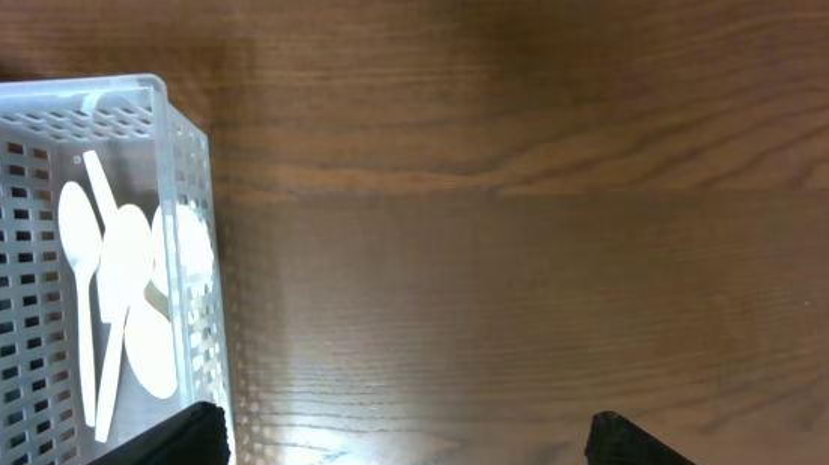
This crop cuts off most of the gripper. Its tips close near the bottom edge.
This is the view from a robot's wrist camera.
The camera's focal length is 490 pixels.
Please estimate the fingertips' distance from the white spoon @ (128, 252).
about 29.6 cm
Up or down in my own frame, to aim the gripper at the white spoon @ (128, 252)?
down
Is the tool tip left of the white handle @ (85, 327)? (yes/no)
no
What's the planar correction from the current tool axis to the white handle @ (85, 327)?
left by 21.9 cm, then down by 10.4 cm
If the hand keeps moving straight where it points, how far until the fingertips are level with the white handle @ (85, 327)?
about 21.1 cm
